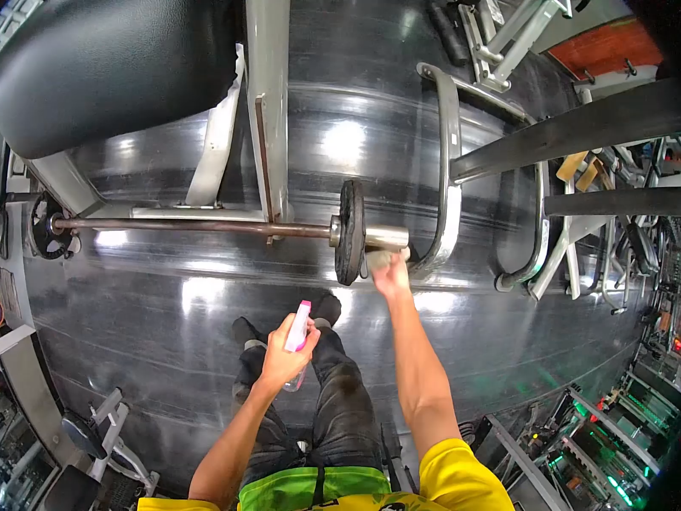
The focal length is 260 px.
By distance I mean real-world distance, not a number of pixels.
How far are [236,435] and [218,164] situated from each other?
2.915 feet

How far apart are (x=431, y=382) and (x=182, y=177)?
1.187 m

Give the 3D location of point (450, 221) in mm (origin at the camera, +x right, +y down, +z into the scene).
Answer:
(408, -127, 903)

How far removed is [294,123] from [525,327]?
1.698m

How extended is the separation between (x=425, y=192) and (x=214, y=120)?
0.950 m

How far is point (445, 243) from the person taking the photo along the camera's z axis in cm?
93.7

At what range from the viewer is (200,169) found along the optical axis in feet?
2.759

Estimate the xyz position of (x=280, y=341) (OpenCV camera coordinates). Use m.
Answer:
(-0.092, 0.136, 0.388)

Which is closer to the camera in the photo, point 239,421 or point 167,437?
point 239,421

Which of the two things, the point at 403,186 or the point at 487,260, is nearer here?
the point at 403,186

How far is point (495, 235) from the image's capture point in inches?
47.36

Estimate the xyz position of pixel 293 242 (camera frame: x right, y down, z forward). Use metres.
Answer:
(-0.198, -0.058, 1.107)

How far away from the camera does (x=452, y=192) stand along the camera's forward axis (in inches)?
35.03

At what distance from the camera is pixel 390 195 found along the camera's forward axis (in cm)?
108.5

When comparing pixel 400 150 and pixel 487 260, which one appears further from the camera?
pixel 487 260

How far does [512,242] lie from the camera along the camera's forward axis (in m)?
1.210

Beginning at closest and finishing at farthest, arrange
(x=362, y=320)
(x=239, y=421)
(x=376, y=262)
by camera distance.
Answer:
(x=239, y=421)
(x=376, y=262)
(x=362, y=320)

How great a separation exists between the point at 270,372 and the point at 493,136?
1386 millimetres

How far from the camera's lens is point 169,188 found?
0.984 meters

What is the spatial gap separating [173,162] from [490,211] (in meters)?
1.562

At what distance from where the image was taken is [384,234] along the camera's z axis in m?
0.566

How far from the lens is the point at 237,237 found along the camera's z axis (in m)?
1.053

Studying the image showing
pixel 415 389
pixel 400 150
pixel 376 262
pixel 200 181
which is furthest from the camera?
pixel 400 150
